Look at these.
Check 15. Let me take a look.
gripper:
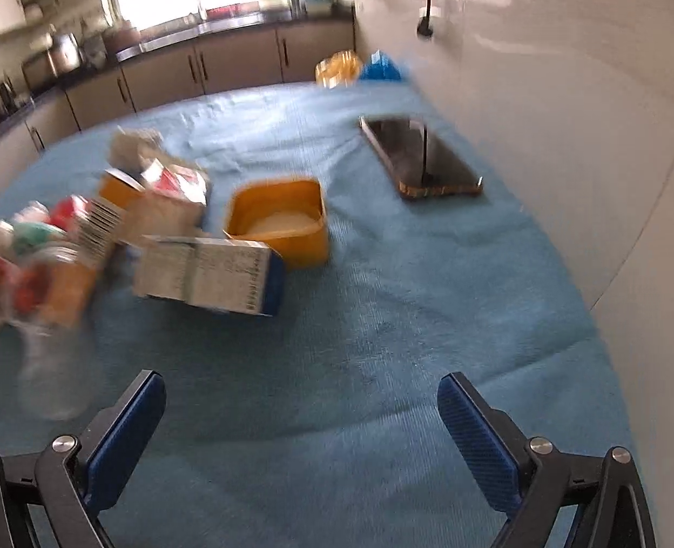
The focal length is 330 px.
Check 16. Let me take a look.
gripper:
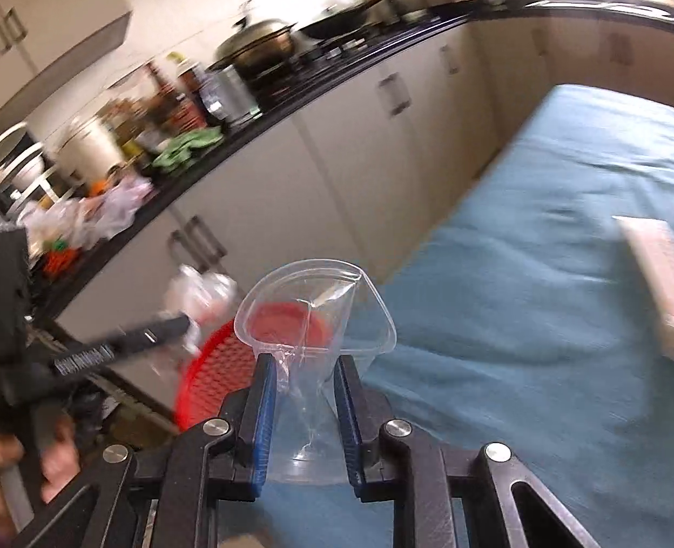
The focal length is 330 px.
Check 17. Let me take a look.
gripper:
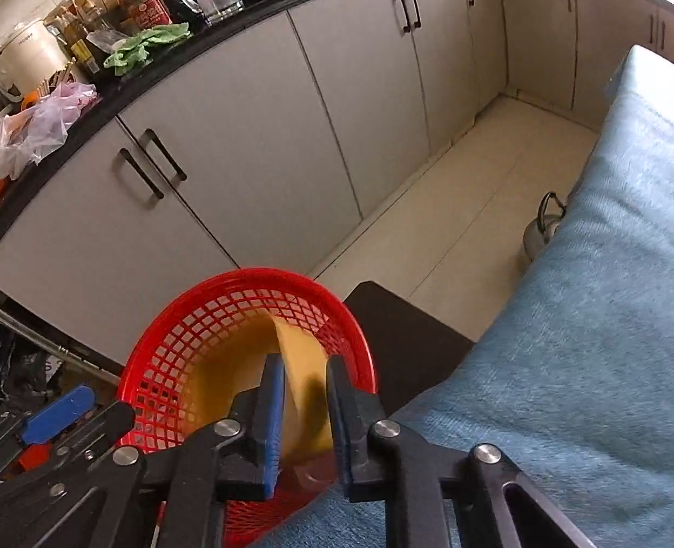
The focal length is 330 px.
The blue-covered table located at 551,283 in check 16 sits 0.20 m from the camera.
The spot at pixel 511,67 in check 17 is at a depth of 1.21 m.
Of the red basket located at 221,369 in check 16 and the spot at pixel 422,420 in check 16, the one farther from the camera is the red basket located at 221,369 in check 16.
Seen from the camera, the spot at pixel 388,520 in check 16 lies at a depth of 0.14 m.
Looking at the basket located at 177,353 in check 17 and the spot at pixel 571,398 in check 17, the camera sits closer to the spot at pixel 571,398 in check 17.
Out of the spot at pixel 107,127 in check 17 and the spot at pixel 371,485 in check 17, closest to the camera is the spot at pixel 371,485 in check 17.
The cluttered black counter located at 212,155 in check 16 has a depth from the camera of 0.69 m.
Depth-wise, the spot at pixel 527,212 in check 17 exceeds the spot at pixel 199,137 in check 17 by 0.43 m.
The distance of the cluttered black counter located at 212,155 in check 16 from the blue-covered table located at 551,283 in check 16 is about 0.71 m.
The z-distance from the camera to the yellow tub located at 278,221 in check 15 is 0.25 m.
